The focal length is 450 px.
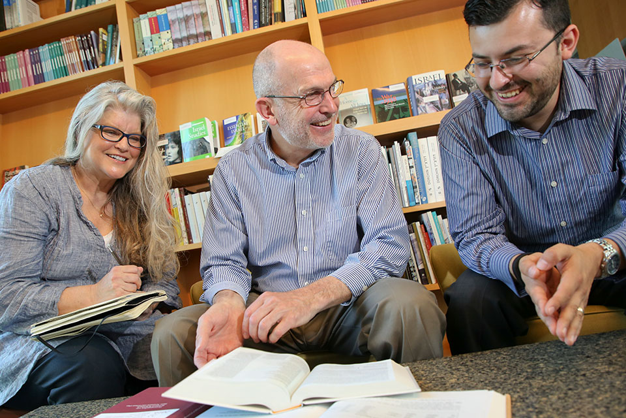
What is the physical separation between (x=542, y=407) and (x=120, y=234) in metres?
1.36

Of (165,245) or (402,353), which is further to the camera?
(165,245)

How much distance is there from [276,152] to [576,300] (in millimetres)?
1006

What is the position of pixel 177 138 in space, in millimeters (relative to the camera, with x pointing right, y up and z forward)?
(-707, 368, 2326)

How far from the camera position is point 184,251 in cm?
235

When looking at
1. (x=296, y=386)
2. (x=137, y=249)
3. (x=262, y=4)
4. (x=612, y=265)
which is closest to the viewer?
(x=296, y=386)

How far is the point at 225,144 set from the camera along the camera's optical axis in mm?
2324

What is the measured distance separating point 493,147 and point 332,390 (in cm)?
89

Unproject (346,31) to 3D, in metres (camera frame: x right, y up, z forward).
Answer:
(0.18, 0.95, 2.39)

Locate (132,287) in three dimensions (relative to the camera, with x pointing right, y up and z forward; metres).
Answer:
(-0.53, -0.23, 1.32)

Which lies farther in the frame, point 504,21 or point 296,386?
point 504,21

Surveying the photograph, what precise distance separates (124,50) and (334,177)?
1569mm

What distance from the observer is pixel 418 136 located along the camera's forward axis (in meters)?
2.20

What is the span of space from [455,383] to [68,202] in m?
1.28

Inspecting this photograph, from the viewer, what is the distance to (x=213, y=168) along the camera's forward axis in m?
2.17

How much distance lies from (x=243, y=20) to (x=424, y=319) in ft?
5.91

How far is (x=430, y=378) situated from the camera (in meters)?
0.78

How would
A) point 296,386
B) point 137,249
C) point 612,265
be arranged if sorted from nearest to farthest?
point 296,386, point 612,265, point 137,249

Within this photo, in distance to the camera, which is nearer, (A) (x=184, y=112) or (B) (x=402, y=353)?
(B) (x=402, y=353)

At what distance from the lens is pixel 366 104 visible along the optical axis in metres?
2.16

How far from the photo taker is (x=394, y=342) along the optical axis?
107 centimetres

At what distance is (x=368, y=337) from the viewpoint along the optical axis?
3.71ft

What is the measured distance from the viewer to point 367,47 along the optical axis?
238 centimetres
